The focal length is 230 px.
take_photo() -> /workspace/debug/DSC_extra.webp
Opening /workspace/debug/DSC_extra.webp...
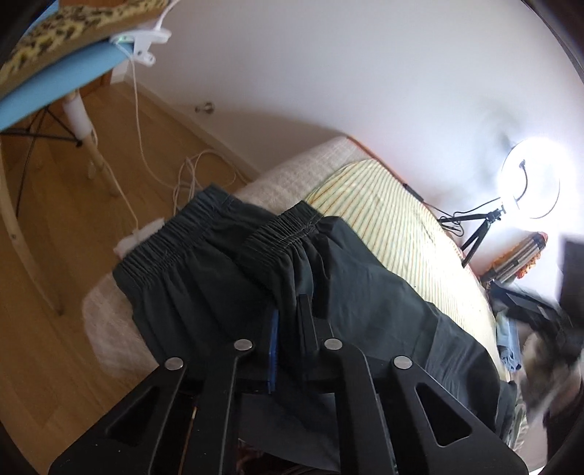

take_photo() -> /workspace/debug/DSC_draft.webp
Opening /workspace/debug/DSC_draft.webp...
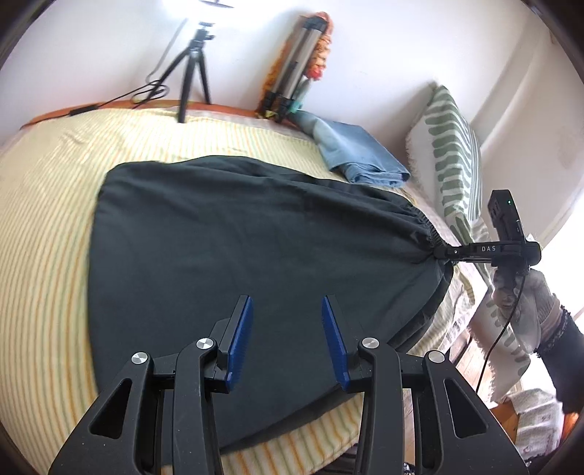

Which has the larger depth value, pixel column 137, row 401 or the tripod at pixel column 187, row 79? Comparing the tripod at pixel column 187, row 79 and pixel column 137, row 401, the more distant object is the tripod at pixel column 187, row 79.
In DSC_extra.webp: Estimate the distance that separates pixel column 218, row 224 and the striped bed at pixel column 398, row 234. The distance from pixel column 218, row 224 to the striped bed at pixel column 398, row 234 is 27.3cm.
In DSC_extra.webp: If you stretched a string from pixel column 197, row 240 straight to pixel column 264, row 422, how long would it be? Measured in 3D, the distance from pixel column 197, row 240 to pixel column 264, row 422 is 11.9cm.
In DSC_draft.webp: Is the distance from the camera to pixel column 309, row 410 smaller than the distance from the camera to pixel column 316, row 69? Yes
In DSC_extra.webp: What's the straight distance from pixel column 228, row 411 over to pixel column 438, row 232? The distance separating pixel column 228, row 411 and pixel column 438, row 232 is roughly 57.4cm.
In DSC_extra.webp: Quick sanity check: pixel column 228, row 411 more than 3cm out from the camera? Yes
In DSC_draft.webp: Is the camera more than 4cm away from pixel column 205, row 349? Yes
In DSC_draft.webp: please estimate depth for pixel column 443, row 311 The estimated depth of pixel column 443, row 311 from the camera is 28.5cm.
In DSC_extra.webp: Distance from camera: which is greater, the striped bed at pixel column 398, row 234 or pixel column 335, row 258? Of the two, the striped bed at pixel column 398, row 234 and pixel column 335, row 258, the farther is the striped bed at pixel column 398, row 234.
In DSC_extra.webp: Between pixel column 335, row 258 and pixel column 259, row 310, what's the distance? The direct distance between pixel column 335, row 258 and pixel column 259, row 310 works out to 6.5cm.
